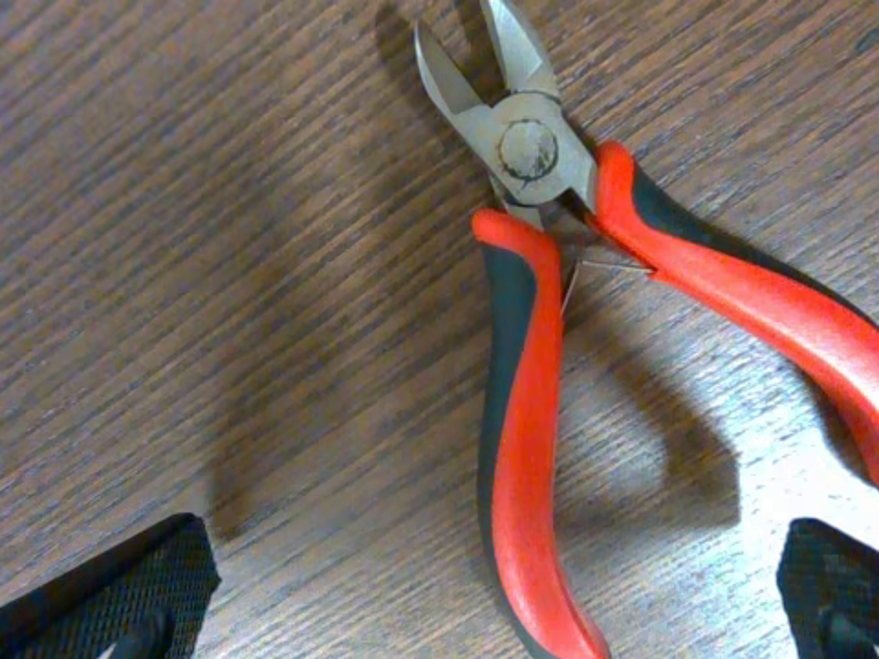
Query: If I want the fingers aimed exactly at the pliers at pixel x=528, y=147, how do I shift them without going forward (centimetres)? A rough figure will do. Number only. Positive means right and up.
Result: 1, 6
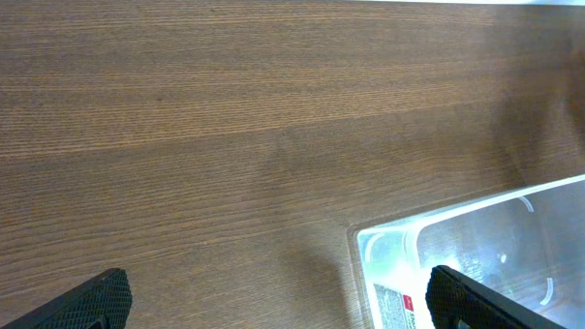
Query: If I want the fingers aimed exactly at the white label at pixel x=394, y=302, how do I shift them without going forward (centimetres)? A rough figure will do. Number only. Count right and up as positive.
Result: 11, -16
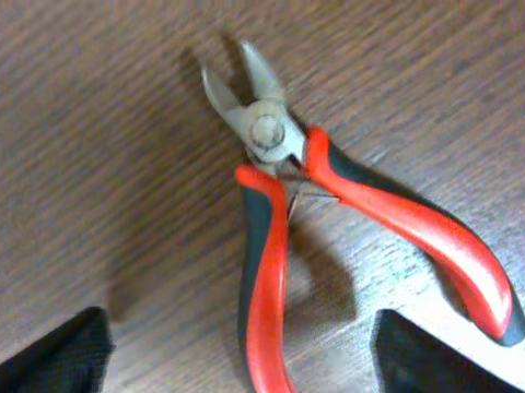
Query: If I want the fingers aimed exactly at the pliers at pixel x=260, y=121, how do I shift them without going forward (centimetres)? A rough figure will do. Number only. Use signs: + is right and up.
Result: 1, 5
